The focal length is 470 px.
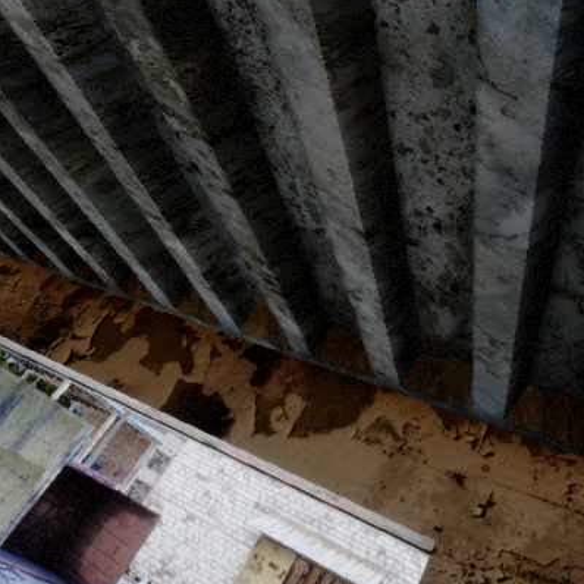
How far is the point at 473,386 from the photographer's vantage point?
1.91 m

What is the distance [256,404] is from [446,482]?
1108 millimetres

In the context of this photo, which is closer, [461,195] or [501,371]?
[461,195]

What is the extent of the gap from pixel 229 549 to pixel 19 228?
68.1ft

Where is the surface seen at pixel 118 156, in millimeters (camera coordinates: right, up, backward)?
(-672, 516, -2077)

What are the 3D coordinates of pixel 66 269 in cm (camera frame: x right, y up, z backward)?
(-160, 13, -371)

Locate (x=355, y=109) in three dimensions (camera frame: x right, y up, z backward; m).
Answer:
(0.18, 0.48, -1.33)

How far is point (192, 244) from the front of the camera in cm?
241

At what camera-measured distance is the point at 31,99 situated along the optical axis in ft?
7.39

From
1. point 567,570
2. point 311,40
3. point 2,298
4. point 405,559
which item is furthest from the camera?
point 405,559

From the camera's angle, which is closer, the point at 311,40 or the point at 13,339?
the point at 311,40

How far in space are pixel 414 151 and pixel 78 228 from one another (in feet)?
7.59

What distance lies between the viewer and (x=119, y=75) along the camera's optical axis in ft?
6.33

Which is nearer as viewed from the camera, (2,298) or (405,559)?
(2,298)

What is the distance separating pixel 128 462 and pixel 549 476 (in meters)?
53.2

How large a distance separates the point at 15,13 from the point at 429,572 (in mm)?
2463

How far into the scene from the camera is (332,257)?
6.81 ft

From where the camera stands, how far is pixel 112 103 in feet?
6.41

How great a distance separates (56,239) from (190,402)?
1.63m

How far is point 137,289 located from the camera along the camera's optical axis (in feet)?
11.0

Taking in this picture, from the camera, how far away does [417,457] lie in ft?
6.85

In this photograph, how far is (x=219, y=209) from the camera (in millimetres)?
1959

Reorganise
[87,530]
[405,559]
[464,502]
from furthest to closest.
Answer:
1. [405,559]
2. [87,530]
3. [464,502]
